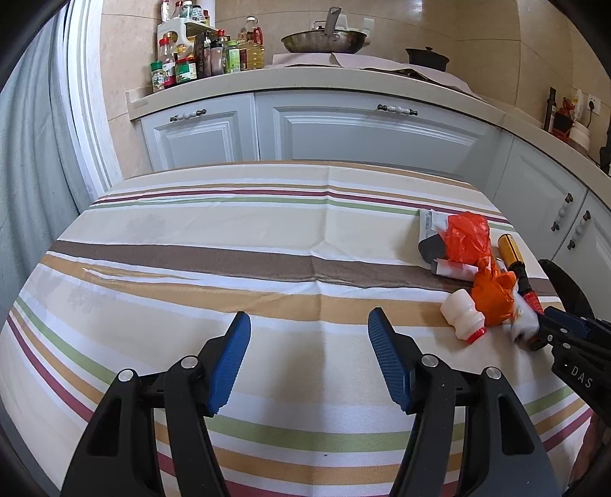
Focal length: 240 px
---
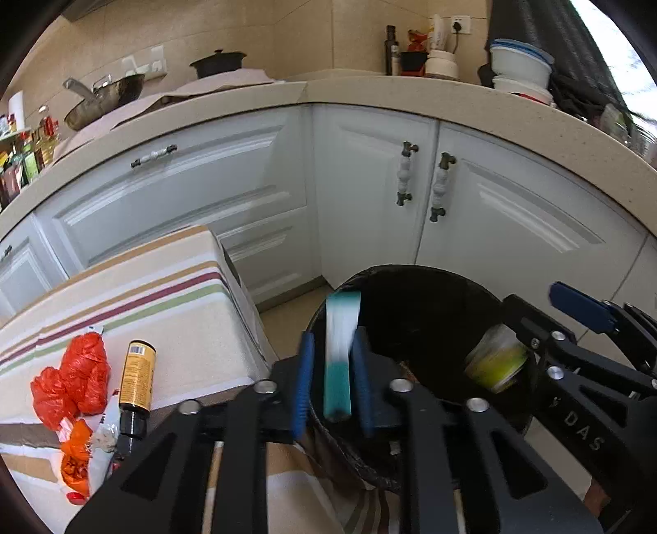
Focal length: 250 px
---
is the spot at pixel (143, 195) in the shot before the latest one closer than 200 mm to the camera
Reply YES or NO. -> NO
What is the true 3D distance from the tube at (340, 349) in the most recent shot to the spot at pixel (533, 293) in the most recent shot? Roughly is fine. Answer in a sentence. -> The distance from the tube at (340, 349) in the most recent shot to the spot at pixel (533, 293) in the most recent shot is 335 mm.
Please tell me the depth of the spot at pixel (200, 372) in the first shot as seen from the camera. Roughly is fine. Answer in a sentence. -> From the lens, the spot at pixel (200, 372) in the first shot is about 70 mm away.
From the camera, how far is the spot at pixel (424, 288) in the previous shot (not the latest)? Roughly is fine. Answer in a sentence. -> In camera coordinates, the spot at pixel (424, 288) in the previous shot (not the latest) has a depth of 180 mm.
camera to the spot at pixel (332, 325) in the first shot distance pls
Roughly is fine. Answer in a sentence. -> The depth of the spot at pixel (332, 325) in the first shot is 157 mm.
